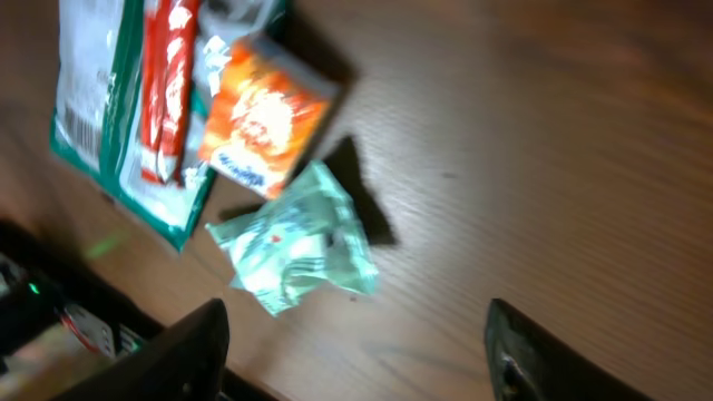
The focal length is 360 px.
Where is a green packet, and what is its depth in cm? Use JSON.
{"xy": [295, 246], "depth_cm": 21.0}
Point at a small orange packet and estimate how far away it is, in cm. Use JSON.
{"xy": [273, 99], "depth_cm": 17.1}
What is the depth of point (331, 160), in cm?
21.1
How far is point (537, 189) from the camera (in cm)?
17.3
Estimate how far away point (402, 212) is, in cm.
20.9
